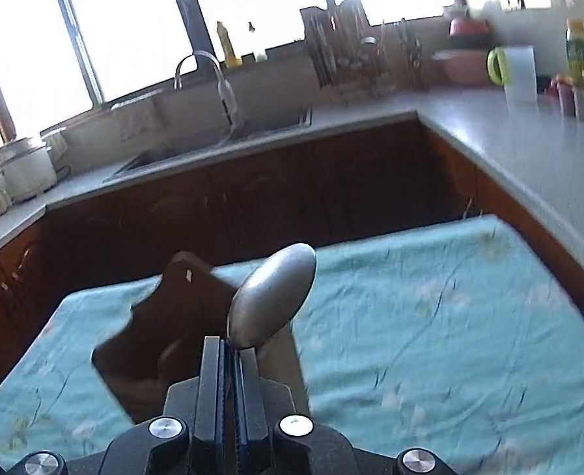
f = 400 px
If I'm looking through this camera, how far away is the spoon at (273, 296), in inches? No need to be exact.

It's about 5 in away.

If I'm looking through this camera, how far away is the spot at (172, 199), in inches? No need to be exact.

It's about 53 in away.

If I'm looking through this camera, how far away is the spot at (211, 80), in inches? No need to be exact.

It's about 66 in away.

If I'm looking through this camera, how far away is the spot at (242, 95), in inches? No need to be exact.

It's about 66 in away.

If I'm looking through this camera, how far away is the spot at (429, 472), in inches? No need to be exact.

It's about 3 in away.

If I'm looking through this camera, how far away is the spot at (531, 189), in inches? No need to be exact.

It's about 21 in away.

